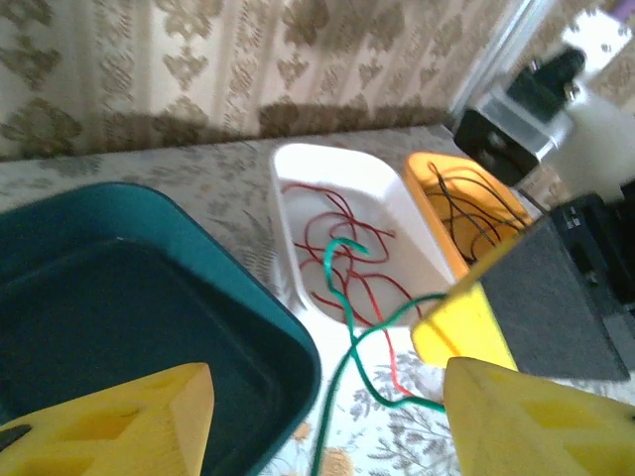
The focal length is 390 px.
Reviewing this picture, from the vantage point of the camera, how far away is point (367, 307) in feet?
1.297

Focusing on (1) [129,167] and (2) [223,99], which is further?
(2) [223,99]

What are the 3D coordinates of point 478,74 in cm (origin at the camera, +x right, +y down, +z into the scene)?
(30.0, -31.1, 72.9)

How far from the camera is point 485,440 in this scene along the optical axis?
7.1cm

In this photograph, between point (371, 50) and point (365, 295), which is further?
point (371, 50)

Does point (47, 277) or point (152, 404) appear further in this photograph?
point (47, 277)

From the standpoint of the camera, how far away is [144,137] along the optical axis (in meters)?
0.454

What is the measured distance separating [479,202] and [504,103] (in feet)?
1.405

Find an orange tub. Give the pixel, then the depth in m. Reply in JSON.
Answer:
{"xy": [428, 159], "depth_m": 0.532}

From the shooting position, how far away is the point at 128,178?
0.412 meters

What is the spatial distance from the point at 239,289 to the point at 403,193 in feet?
0.769

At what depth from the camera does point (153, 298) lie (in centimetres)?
32.5

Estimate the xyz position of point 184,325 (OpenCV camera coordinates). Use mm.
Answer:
(-113, 72, 318)

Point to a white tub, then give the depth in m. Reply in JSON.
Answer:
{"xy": [327, 151], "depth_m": 0.457}

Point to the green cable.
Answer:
[353, 346]

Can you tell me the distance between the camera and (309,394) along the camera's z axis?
0.252m

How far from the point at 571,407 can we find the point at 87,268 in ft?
1.151

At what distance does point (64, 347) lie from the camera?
27.7 centimetres

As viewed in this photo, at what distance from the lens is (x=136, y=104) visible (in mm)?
422

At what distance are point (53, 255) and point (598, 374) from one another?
360 millimetres
